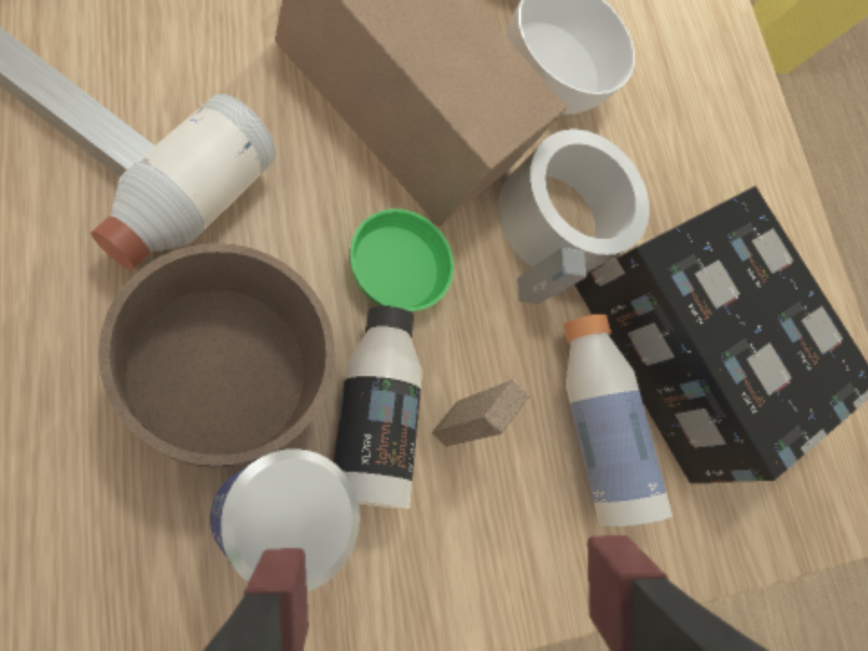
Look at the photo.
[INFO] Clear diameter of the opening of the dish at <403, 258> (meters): 0.069
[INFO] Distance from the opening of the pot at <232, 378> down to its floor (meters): 0.055
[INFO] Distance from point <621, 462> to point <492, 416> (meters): 0.116
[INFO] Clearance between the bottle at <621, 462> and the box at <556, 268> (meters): 0.021
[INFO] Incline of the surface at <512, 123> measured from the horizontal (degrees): 0
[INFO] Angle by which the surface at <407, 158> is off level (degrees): 90
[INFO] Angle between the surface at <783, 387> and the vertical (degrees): 90
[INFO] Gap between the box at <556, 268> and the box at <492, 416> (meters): 0.093
